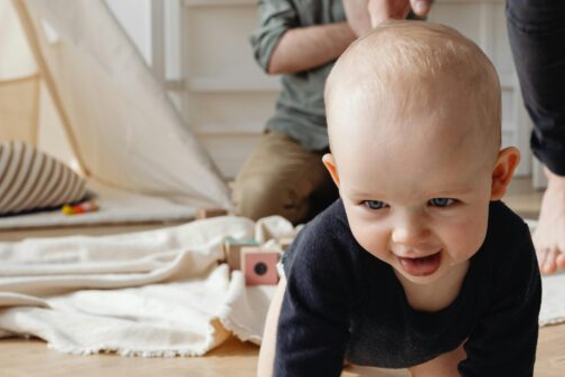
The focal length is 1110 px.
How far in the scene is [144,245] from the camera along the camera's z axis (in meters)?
1.75

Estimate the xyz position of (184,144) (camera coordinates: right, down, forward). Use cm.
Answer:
(-20, -9, 227)

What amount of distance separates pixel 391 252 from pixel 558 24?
653 mm

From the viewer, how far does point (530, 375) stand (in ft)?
2.75

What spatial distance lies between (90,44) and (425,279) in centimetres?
162

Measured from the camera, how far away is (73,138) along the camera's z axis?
8.93ft

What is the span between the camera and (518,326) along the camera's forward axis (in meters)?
0.82

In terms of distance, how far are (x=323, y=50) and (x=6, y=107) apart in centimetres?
108

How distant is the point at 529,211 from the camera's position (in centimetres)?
241

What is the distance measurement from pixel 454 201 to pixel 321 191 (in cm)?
138

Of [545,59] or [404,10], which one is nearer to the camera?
[404,10]

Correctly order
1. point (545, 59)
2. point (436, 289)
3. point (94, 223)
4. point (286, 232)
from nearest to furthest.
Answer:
point (436, 289)
point (545, 59)
point (286, 232)
point (94, 223)

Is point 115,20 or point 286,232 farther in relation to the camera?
point 115,20

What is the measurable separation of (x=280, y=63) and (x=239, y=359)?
95 centimetres

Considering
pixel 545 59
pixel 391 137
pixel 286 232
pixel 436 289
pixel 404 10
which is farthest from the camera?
pixel 286 232

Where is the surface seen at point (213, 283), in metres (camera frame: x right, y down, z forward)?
(-0.09, 0.13, 1.49)

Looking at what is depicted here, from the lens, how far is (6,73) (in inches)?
109

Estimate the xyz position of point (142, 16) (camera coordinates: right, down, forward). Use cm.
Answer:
(-43, -53, 340)

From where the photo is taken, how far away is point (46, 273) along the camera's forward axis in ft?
5.05

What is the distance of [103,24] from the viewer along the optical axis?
87.9 inches

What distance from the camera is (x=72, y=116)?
261 cm

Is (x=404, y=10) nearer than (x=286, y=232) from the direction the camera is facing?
Yes

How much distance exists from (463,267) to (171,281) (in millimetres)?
814
